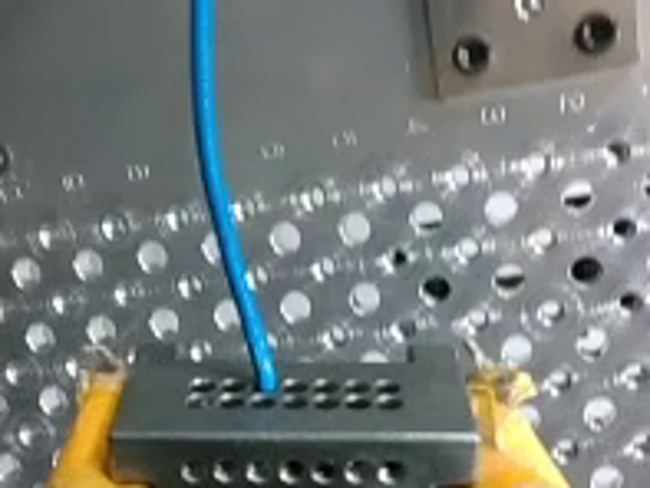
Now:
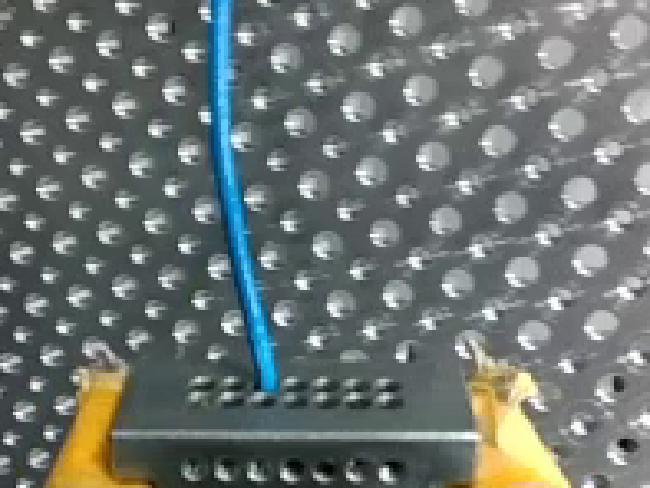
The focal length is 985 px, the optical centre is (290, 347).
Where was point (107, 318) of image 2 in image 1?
out of view
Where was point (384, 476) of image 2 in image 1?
moved
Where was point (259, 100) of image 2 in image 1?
out of view
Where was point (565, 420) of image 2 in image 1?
out of view
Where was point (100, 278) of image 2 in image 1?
out of view
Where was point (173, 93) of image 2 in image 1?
out of view
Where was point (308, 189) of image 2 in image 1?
out of view
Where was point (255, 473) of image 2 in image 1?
moved
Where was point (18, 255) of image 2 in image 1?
out of view
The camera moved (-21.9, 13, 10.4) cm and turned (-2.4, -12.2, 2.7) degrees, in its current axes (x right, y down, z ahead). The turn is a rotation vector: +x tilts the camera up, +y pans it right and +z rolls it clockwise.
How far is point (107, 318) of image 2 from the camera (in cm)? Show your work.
Match in image 1: out of view, so can't triangulate
Depth by eye: about 36.5 cm
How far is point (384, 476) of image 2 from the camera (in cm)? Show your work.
Match in image 1: it moved, so can't triangulate
Depth by eye: about 11.5 cm
